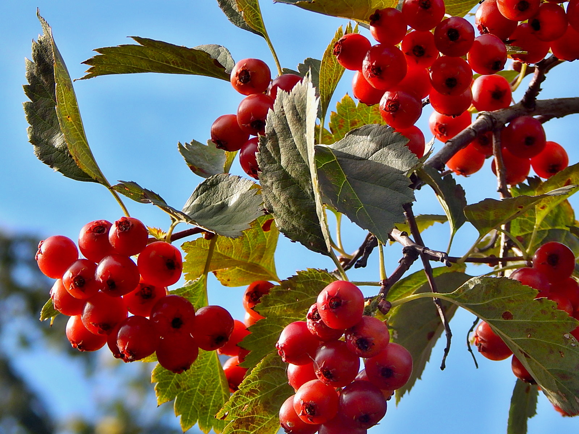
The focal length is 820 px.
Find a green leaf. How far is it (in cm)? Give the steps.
Location: (292, 166)
Edge pixels: (286, 94), (299, 241)
Apparent span = sqrt((299 - 286)^2 + (241 - 94)^2) = 148 px
Physical span ≈ 3.1 cm
Depth = focal length * physical span / apparent span = 820 * 3.1 / 148 = 17.2 cm
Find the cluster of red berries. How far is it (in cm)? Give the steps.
Location: (128, 293)
Edge pixels: (41, 241), (215, 349)
Apparent span = sqrt((215 - 41)^2 + (349 - 241)^2) = 205 px
Physical span ≈ 4.6 cm
Depth = focal length * physical span / apparent span = 820 * 4.6 / 205 = 18.4 cm
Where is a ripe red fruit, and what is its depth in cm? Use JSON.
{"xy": [389, 367], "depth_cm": 15.9}
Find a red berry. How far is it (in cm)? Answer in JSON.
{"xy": [340, 304], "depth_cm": 15.4}
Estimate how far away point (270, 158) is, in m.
0.173
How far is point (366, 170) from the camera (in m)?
0.176
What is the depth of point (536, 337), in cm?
17.2
